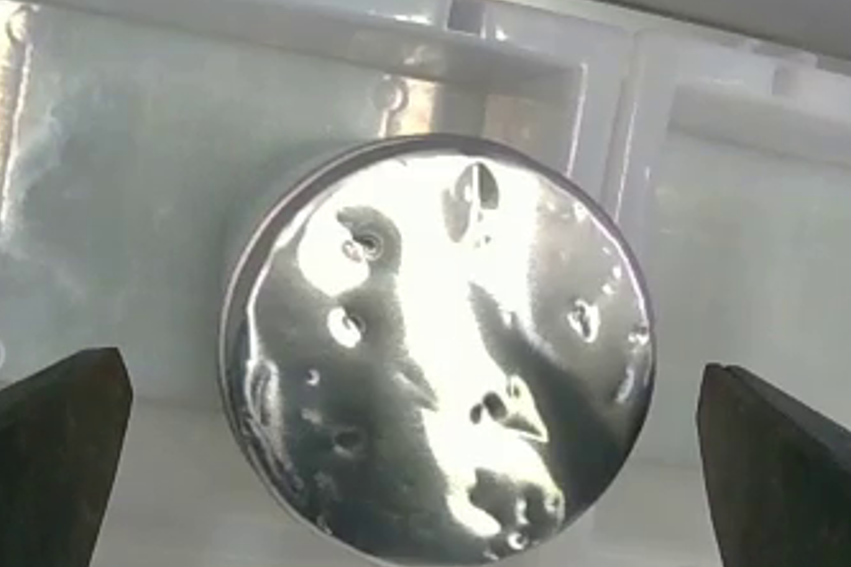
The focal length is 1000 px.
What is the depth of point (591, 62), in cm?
20.6
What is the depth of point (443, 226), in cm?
12.9
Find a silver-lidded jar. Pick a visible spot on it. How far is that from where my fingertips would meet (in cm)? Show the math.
Where the fingertips would meet: at (411, 383), depth: about 14.9 cm
Silver-lidded jar: at (435, 361), depth: about 13.0 cm
Ahead = object depth - fingertip depth = 13.0 - 14.9 = -1.9 cm
Right of the fingertips: about 0.4 cm
Down from the fingertips: about -0.5 cm
Total distance = sqrt(ahead^2 + right^2 + down^2) = sqrt((-1.9)^2 + 0.4^2 + (-0.5)^2) = 2.0 cm
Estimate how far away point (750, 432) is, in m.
0.126
